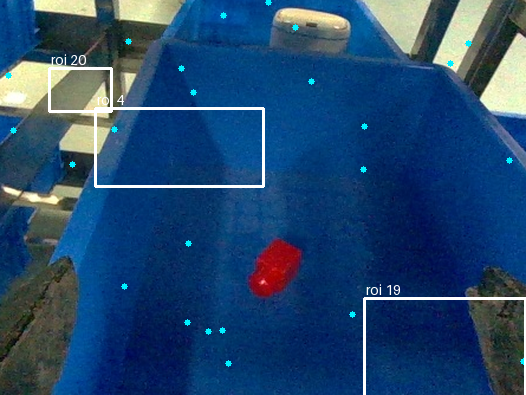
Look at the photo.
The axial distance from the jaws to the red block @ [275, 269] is 27.6 centimetres.
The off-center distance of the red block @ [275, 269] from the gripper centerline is 2.9 centimetres right.
